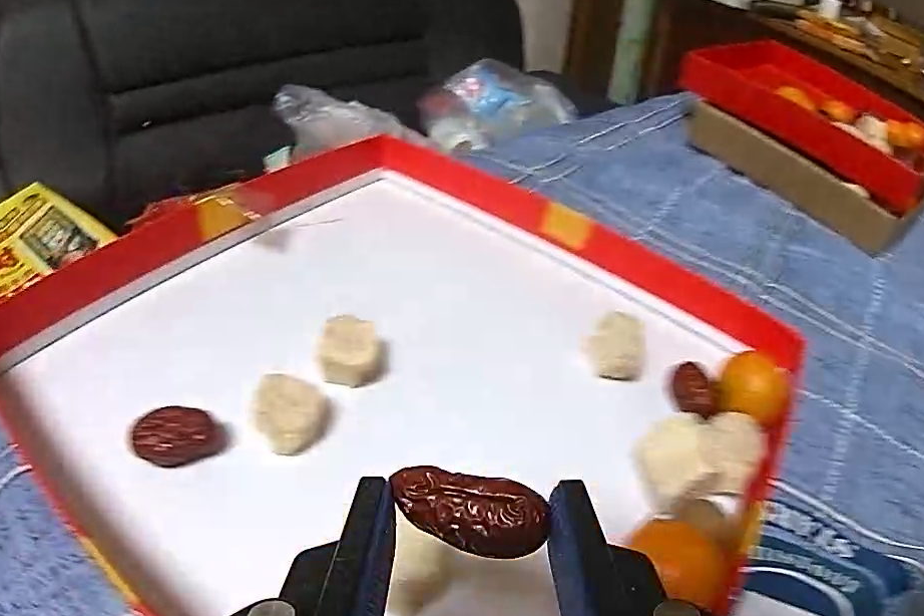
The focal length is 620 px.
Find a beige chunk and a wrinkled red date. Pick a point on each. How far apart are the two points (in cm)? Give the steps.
Beige chunk: pixel (291, 410), depth ≈ 20.1 cm
Wrinkled red date: pixel (480, 515), depth ≈ 11.4 cm
Offset across the image ≈ 6.1 cm
Depth offset = 20.1 - 11.4 = 8.7 cm
Straight-line distance = sqrt(offset across the image^2 + depth offset^2) = sqrt(6.1^2 + 8.7^2) = 10.6 cm
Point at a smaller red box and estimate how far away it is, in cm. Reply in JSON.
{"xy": [742, 80], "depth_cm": 45.4}
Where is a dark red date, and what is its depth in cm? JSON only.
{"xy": [167, 437], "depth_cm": 18.2}
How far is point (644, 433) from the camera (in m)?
0.22
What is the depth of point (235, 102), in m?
0.96
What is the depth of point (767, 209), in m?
0.43
